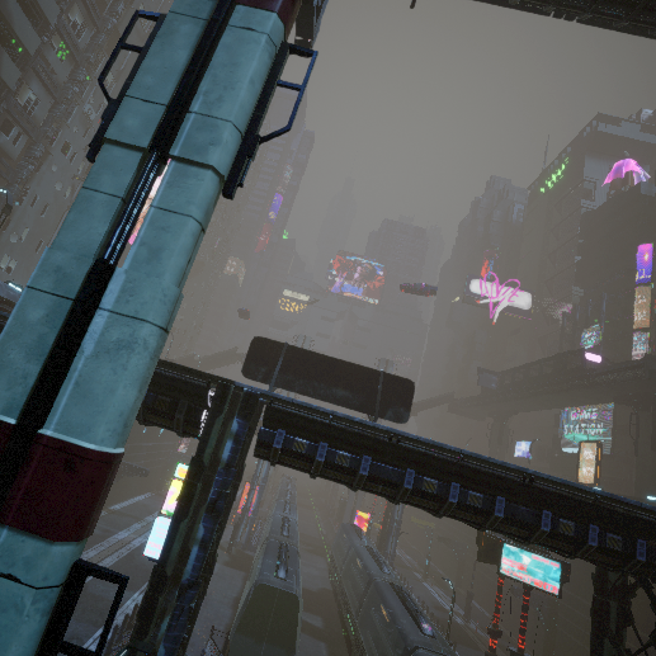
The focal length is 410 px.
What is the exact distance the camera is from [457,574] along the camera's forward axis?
170 ft

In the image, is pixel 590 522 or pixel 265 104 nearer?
pixel 265 104

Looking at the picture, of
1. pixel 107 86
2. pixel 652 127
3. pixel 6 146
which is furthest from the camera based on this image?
pixel 652 127

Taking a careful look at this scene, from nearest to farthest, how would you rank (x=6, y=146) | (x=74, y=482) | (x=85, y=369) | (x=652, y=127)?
(x=74, y=482) < (x=85, y=369) < (x=6, y=146) < (x=652, y=127)

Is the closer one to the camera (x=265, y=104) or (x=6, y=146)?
(x=265, y=104)

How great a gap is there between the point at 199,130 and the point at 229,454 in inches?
359

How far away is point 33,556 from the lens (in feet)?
15.5

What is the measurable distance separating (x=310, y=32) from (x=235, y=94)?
34.4 feet

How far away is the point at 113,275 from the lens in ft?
18.6

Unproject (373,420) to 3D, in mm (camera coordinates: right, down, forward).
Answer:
(1800, 3787, 17155)

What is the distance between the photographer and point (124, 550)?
2932 cm

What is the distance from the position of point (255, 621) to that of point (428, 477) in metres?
11.4

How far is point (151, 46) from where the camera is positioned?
6.78m

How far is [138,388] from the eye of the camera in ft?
18.2

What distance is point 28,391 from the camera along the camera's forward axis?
203 inches

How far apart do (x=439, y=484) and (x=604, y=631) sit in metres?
7.87

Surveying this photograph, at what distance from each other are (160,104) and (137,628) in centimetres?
1286

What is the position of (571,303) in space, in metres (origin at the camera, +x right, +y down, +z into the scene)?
(41.88, -4.42, 74.08)

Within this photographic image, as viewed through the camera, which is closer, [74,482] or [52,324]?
[74,482]

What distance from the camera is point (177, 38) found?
6.86 m

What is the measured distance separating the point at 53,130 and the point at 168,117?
1329 inches

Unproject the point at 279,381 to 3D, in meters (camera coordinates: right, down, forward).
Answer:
(-2.27, 2.37, 18.39)

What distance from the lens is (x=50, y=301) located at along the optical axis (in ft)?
18.0
